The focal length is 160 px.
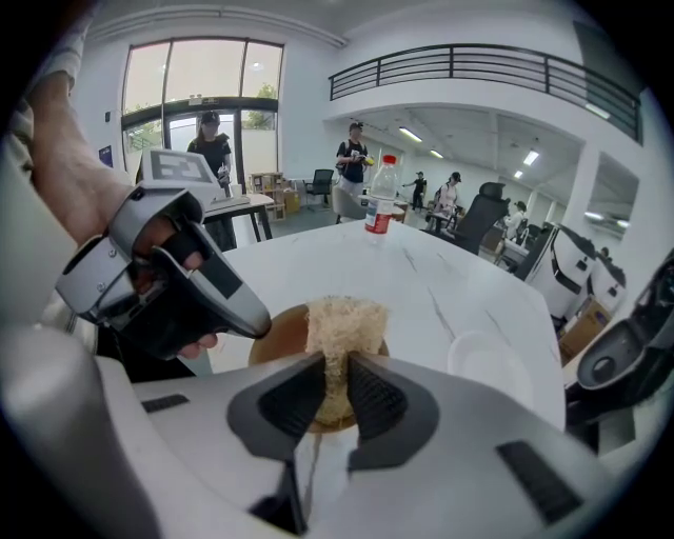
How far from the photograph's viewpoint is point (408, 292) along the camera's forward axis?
10.69 inches

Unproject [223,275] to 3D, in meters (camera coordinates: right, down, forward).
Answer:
(-0.083, 0.002, 0.100)

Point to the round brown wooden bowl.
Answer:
[277, 328]

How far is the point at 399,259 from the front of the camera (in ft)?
1.209

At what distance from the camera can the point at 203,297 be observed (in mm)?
83

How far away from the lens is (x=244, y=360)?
153 millimetres

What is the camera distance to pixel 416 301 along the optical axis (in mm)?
253

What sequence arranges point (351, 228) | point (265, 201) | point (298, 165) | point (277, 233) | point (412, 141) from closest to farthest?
point (351, 228) < point (265, 201) < point (277, 233) < point (298, 165) < point (412, 141)

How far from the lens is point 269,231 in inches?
39.46

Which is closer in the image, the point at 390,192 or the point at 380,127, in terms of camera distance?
the point at 390,192

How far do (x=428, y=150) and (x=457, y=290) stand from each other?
21.231 ft

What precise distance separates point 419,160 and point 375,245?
6382mm

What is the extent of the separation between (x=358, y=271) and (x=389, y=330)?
14.0 cm

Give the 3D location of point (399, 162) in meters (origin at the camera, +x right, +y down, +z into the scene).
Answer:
(2.124, -3.898, 4.746)

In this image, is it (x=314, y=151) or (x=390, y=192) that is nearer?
(x=390, y=192)

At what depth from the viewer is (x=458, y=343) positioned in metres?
0.172

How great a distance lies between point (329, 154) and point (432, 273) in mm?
4732

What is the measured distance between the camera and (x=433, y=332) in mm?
202
